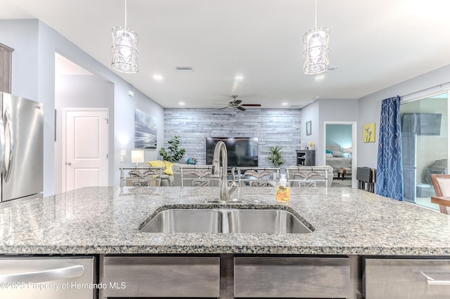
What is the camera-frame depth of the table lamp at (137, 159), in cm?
473.0
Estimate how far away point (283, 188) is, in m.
1.294
